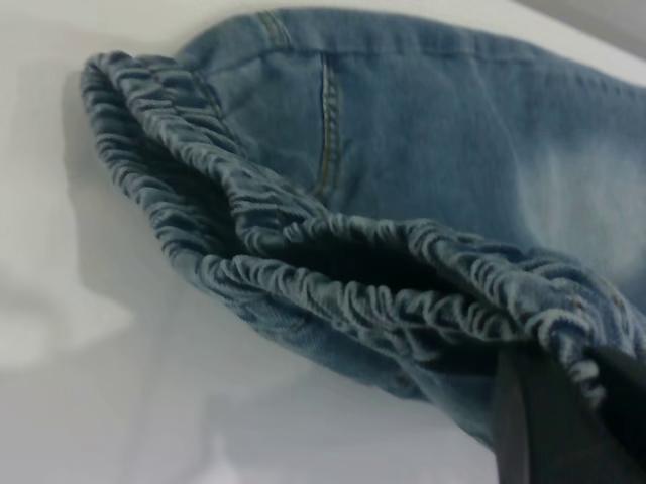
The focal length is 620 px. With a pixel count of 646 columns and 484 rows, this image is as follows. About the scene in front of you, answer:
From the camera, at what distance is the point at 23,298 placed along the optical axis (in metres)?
0.225

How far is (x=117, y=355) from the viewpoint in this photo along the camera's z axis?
9.38 inches

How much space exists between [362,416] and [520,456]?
0.217 metres

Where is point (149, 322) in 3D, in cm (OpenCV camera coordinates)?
(-7.2, 2.9, 24.7)

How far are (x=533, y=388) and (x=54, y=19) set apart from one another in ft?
0.769

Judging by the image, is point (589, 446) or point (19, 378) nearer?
point (589, 446)

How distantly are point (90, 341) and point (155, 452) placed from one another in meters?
0.049

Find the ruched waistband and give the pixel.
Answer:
(333, 292)

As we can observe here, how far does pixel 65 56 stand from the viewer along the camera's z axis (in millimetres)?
248

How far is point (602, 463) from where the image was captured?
0.082 meters

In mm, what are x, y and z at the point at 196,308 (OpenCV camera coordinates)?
(-56, 24, 258)

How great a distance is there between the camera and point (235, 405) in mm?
260

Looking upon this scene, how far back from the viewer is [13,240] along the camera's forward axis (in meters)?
0.226

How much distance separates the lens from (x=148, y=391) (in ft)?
0.793

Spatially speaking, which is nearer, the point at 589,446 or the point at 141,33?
the point at 589,446

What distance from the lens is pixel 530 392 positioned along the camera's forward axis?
10.2cm

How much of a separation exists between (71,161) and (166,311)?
0.226ft
